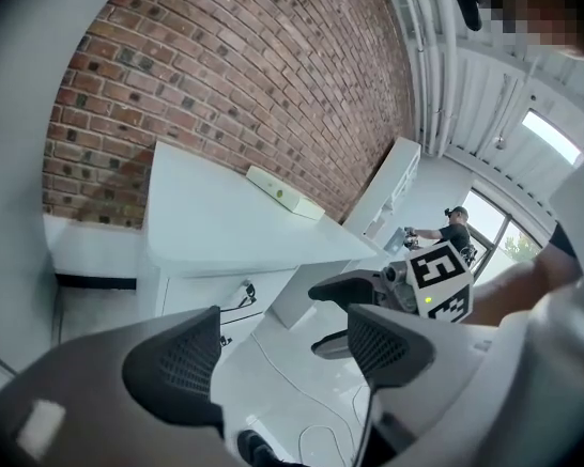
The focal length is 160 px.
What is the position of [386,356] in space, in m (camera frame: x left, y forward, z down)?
(-0.041, 0.054, 0.053)

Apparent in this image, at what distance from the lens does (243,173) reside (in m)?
0.736

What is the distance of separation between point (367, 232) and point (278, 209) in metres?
1.826

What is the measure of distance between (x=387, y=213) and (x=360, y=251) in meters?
1.696

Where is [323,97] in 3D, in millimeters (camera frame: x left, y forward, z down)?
(-182, 721, -748)

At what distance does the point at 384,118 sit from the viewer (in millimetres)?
1169

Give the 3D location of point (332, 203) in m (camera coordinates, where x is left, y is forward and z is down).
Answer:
(-0.372, 1.458, -0.277)

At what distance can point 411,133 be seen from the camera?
69.11 inches

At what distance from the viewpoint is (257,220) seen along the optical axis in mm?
313

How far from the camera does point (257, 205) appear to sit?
0.405 metres

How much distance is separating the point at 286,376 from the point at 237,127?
124.1cm

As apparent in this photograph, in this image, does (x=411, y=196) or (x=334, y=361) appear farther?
(x=411, y=196)

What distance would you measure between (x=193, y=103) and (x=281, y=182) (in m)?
0.463

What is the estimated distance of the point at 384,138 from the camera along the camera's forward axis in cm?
137.4

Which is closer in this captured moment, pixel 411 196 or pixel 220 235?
pixel 220 235

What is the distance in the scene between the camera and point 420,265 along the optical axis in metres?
0.160

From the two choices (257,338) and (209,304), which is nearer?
(209,304)

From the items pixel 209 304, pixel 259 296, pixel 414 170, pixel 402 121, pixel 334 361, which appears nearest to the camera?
pixel 209 304

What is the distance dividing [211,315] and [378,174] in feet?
6.162

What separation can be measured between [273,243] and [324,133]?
0.925 m

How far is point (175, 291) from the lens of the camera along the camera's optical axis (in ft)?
0.679

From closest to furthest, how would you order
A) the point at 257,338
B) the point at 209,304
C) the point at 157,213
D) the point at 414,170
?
the point at 157,213 < the point at 209,304 < the point at 257,338 < the point at 414,170

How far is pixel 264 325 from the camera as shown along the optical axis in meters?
0.946
